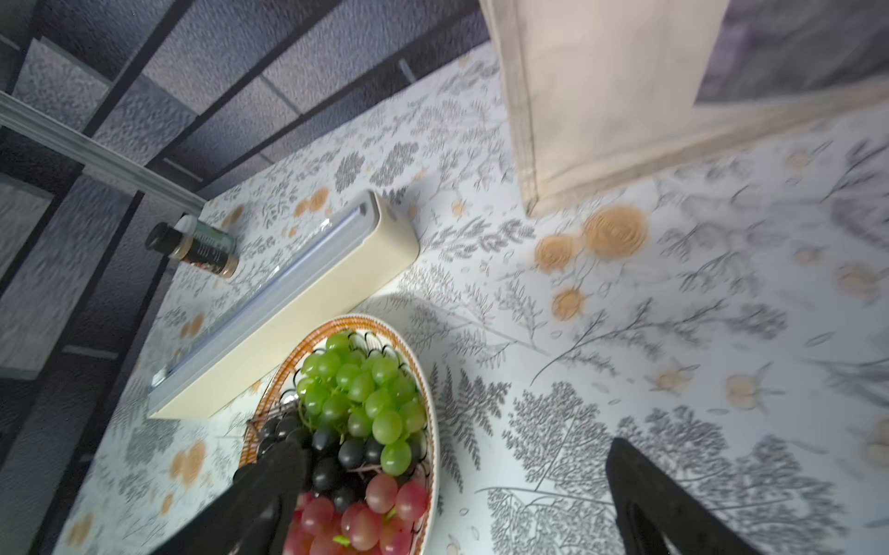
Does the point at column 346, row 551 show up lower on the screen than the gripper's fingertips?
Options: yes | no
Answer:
yes
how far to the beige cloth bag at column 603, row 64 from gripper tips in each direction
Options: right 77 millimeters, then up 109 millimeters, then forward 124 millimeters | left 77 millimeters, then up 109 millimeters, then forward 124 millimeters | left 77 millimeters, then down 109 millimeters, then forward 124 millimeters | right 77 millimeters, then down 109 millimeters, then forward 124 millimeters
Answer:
right 77 millimeters, then up 109 millimeters, then forward 124 millimeters
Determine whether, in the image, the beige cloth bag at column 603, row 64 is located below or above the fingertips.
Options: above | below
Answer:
above
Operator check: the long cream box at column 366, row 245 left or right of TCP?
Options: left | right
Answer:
left
